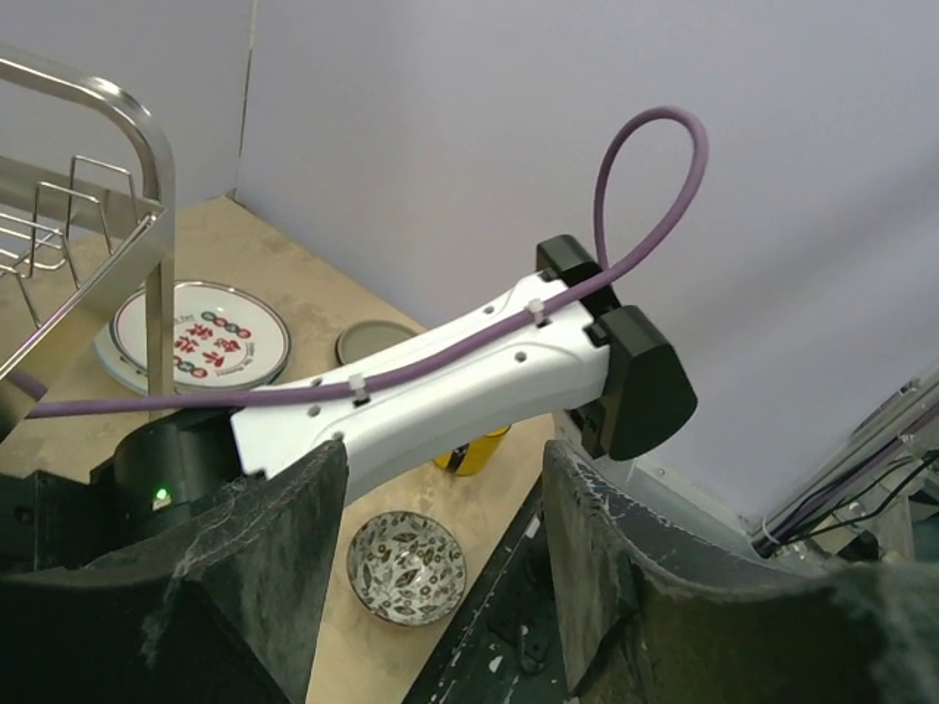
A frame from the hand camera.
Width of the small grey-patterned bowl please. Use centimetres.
approx. 11.8 centimeters
